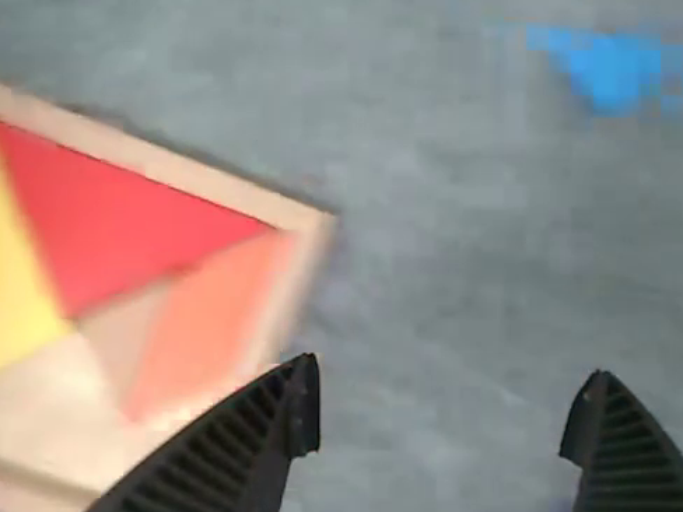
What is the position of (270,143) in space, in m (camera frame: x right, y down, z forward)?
(-0.023, -0.036, 0.205)

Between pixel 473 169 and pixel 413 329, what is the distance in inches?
2.21

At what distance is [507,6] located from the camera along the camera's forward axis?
0.209m

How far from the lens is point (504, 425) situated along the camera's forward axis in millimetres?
208

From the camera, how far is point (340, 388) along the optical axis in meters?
0.206

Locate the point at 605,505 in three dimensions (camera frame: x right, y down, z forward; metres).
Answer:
(0.037, 0.035, 0.086)

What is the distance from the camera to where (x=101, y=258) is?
0.648 feet

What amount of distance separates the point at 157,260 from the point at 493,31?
13.1cm

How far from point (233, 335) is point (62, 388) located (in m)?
0.057

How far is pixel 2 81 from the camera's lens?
8.02 inches

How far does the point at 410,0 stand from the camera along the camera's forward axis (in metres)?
0.207

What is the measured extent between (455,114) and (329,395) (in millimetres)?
101

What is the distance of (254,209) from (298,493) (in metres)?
0.094

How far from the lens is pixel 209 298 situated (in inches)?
7.76

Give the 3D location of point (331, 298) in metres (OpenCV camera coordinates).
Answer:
(-0.003, 0.014, 0.205)

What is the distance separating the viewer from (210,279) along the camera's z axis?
197 mm

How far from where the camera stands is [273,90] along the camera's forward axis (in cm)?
20.5

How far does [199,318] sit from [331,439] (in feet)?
0.192
